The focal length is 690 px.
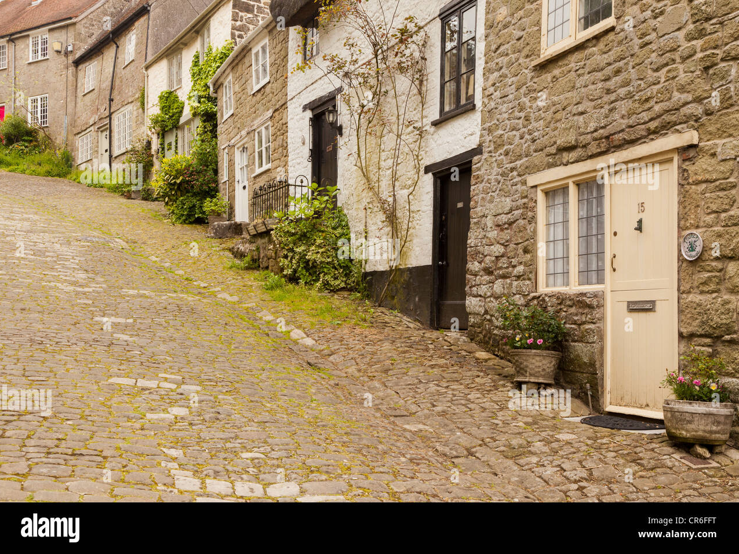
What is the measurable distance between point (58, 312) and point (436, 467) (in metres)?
6.72

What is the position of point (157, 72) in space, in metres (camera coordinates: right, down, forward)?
(-8.46, -8.17, 27.54)

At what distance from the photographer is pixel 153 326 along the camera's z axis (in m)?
9.88

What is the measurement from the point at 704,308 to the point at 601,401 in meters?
1.65

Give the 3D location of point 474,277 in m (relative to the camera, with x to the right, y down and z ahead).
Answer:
(1.51, 0.01, 9.84)

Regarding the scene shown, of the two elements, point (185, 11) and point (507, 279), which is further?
point (185, 11)

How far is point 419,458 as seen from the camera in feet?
19.6

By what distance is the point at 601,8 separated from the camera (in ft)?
25.8

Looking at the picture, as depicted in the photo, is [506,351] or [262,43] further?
[262,43]

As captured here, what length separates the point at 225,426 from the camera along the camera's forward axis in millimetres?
6096

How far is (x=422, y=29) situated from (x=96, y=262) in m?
8.07

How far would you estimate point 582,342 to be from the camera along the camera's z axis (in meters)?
7.74

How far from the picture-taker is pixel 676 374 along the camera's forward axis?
20.8 feet

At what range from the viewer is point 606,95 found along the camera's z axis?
759cm

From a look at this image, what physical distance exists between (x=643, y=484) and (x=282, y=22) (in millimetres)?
14086

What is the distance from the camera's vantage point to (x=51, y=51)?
3532 cm

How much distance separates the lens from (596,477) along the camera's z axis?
556cm

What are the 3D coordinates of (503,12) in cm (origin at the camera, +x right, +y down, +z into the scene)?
(184, -363, 945)

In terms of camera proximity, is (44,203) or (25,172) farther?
(25,172)

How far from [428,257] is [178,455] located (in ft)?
21.7

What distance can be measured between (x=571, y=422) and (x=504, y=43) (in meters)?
5.26

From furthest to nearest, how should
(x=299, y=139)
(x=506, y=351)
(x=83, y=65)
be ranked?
(x=83, y=65) → (x=299, y=139) → (x=506, y=351)

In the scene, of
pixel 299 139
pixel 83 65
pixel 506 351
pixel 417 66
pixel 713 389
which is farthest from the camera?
pixel 83 65
